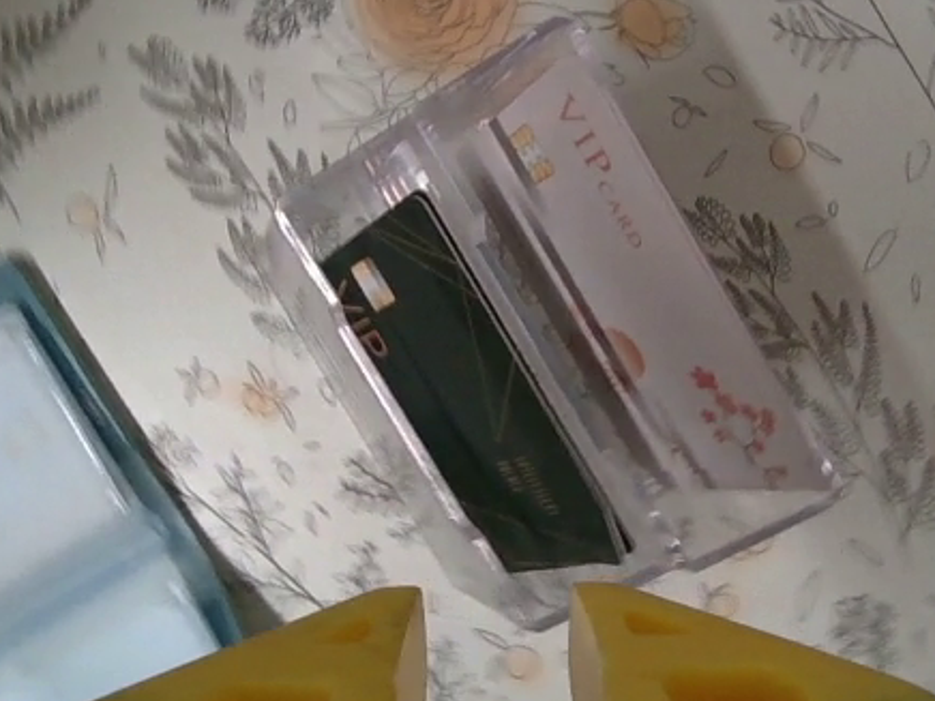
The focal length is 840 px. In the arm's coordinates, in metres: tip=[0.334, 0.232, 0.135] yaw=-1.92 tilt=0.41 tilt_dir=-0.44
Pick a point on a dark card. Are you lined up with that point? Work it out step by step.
Dark card: pixel (472, 412)
Where the gripper would land: (477, 455)
Gap right in the picture: about -0.001 m
Gap up in the picture: about 0.010 m
Picture right, in the arm's axes = (cos(yaw), sin(yaw)) = (cos(-1.92), sin(-1.92)) = (-0.342, -0.940)
Picture up, in the arm's axes = (-sin(yaw), cos(yaw)) = (0.940, -0.342)
Move = gap right * picture right + gap up * picture up = -0.001 * (-0.342, -0.940) + 0.010 * (0.940, -0.342) = (0.010, -0.002) m
Goal = tip + move = (0.334, 0.232) + (0.010, -0.002) = (0.344, 0.230) m
Distance to move = sqrt(0.010^2 + (-0.002)^2) = 0.010 m
Lined up (within 0.02 m)? 0.010 < 0.02, so yes
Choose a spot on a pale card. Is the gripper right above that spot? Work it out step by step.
Pale card: pixel (622, 273)
Where the gripper would land: (477, 455)
Gap right in the picture: about 0.028 m
Gap up in the picture: about 0.039 m
Picture right, in the arm's axes = (cos(yaw), sin(yaw)) = (cos(-1.92), sin(-1.92)) = (-0.342, -0.940)
Picture up, in the arm's axes = (-sin(yaw), cos(yaw)) = (0.940, -0.342)
Move = gap right * picture right + gap up * picture up = 0.028 * (-0.342, -0.940) + 0.039 * (0.940, -0.342) = (0.027, -0.040) m
Goal = tip + move = (0.334, 0.232) + (0.027, -0.040) = (0.361, 0.192) m
Distance to move = sqrt(0.027^2 + (-0.040)^2) = 0.048 m
Lined up (within 0.02 m)? 0.048 >= 0.02, so no
